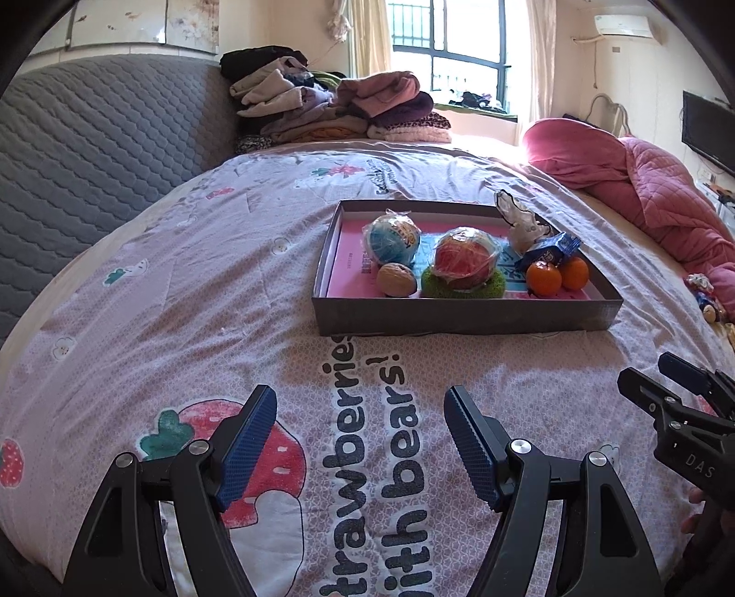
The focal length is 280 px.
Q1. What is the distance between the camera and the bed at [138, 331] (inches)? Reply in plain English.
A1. The bed at [138, 331] has a depth from the camera of 8.3 in.

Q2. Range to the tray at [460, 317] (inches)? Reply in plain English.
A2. The depth of the tray at [460, 317] is 8.1 in.

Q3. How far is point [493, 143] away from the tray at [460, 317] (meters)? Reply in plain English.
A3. The segment joining point [493, 143] and the tray at [460, 317] has a length of 1.359 m.

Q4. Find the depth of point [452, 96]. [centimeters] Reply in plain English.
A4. The range from the camera to point [452, 96] is 216.2 cm.

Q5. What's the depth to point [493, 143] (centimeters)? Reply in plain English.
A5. The distance between the lens and point [493, 143] is 110.3 cm.

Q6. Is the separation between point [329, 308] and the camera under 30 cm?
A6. yep

